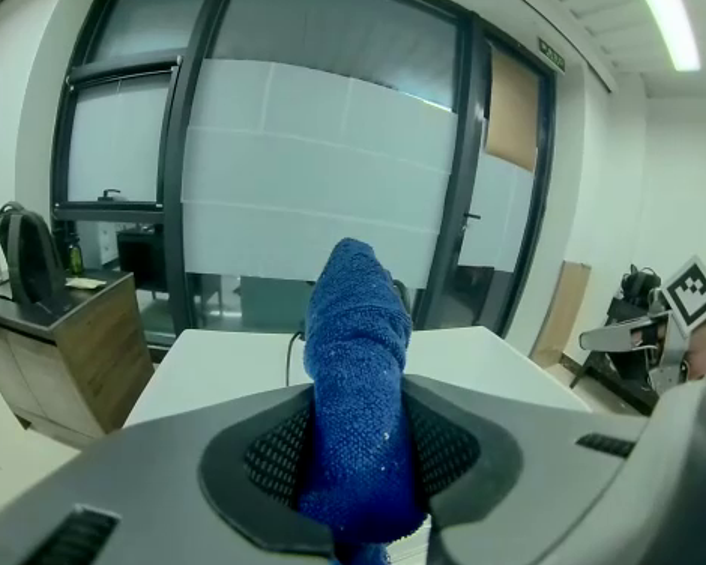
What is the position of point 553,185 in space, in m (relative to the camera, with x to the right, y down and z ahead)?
(1.494, -0.704, 1.278)

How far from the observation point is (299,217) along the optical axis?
1096 millimetres

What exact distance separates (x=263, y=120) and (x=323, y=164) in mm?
363

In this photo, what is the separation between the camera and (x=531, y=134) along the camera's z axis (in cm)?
117.9

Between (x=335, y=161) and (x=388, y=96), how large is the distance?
0.459m

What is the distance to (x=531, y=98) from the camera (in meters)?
1.081

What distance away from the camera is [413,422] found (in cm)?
8.9

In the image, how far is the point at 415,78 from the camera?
0.960m

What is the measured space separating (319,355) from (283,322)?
129.0cm

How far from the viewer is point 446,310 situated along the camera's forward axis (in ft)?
4.911

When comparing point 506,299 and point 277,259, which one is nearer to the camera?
point 277,259

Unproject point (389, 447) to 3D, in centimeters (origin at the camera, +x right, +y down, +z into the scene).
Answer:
(1.4, 6.3, 7.7)

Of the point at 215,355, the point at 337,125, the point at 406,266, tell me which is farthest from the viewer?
the point at 406,266

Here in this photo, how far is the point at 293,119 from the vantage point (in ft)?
3.017

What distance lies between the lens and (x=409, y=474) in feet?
0.249

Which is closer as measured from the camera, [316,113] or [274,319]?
[316,113]

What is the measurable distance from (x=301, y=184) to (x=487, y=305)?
1.546m

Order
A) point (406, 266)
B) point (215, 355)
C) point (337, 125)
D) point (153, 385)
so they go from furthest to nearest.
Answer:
point (406, 266) → point (337, 125) → point (215, 355) → point (153, 385)

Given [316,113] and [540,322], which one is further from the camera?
[540,322]

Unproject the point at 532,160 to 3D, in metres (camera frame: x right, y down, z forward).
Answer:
(1.294, -0.867, 1.252)

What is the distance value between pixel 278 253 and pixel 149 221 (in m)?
0.676

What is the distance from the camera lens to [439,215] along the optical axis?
1.269m

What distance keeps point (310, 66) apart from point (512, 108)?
51.38 inches
